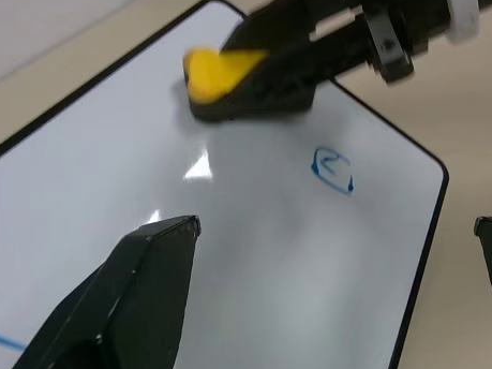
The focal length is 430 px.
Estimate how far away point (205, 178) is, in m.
0.20
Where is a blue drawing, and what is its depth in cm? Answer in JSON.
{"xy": [332, 170], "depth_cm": 24.5}
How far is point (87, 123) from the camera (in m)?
0.19
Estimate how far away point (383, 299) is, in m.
0.22
